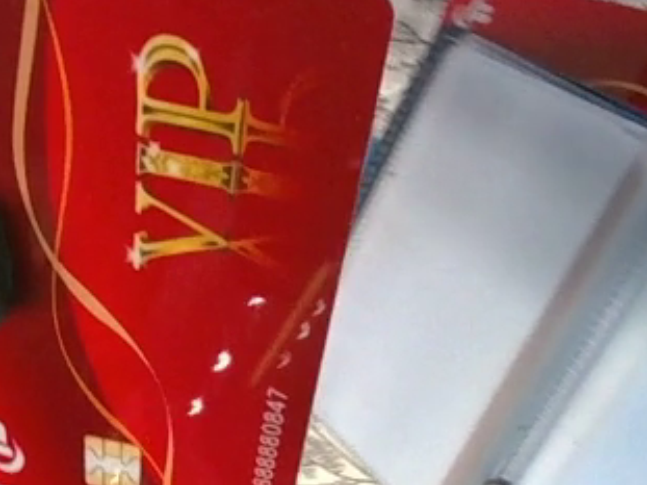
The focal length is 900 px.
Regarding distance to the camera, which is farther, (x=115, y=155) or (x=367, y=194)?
(x=367, y=194)

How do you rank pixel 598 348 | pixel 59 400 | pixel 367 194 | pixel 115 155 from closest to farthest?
pixel 115 155, pixel 59 400, pixel 598 348, pixel 367 194

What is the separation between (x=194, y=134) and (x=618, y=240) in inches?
4.31

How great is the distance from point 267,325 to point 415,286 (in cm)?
9.9

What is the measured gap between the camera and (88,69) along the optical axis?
0.312 ft

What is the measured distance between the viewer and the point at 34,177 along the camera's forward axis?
0.104 metres

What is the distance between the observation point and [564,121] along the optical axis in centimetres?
18.6

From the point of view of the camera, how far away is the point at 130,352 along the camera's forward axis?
11.6 cm

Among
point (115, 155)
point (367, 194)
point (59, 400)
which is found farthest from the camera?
point (367, 194)

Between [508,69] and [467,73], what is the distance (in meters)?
0.011

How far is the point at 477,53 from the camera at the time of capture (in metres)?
0.208

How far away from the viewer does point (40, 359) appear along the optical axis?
0.388 ft

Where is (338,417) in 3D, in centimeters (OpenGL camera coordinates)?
(0.4, -4.3, -21.8)

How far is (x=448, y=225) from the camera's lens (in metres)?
0.202

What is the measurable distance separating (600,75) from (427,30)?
54mm

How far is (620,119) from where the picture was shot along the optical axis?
0.586 feet

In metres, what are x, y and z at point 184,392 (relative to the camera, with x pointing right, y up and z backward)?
(-0.019, -0.020, -0.119)

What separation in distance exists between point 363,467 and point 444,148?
0.265 ft

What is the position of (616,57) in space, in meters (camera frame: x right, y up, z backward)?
(0.064, 0.040, -0.199)

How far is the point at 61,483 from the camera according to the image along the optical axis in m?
0.131

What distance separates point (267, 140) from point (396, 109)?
147mm

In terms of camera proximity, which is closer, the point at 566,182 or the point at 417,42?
the point at 566,182

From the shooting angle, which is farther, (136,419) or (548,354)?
(548,354)
